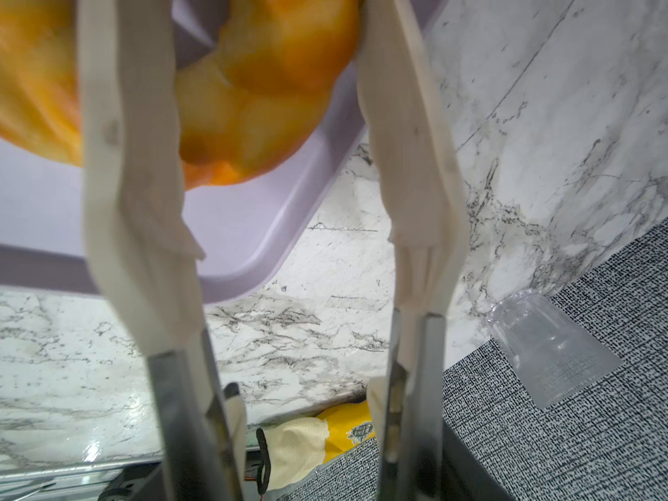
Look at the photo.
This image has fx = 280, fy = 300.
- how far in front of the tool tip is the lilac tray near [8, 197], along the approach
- Approx. 29 millimeters
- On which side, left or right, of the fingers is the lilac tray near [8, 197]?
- Left
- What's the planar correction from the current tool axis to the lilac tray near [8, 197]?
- 104 millimeters left / 57 millimeters up
